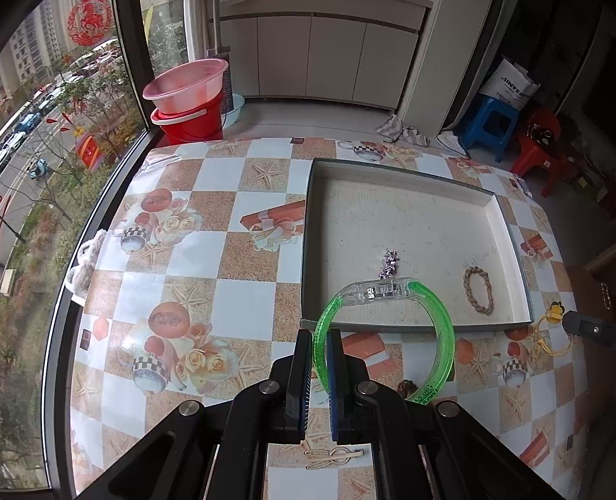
Is the spot at (297, 96) at less than 600 millimeters from the camera? Yes or no?
no

If you measured straight from the spot at (128, 170) to the spot at (295, 324) with a ruler, what would you get?
I'd say 1107 millimeters.

Relative to the camera, is the spot at (128, 170) nearer than the spot at (386, 160)? Yes or no?
no

Please report the distance between the lens and the spot at (295, 324).
Depth: 252 millimeters.

Going by depth from the camera, is the spot at (504, 167) the nearer one relative to the spot at (494, 207)? Yes or no?
no

Camera distance of the spot at (152, 381)?
Approximately 209 millimeters.

